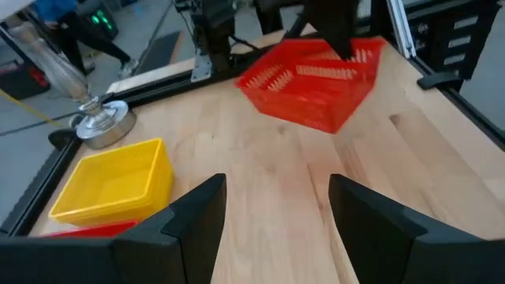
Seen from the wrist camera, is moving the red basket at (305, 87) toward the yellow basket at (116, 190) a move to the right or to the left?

left

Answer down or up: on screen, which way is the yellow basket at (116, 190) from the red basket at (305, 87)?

down

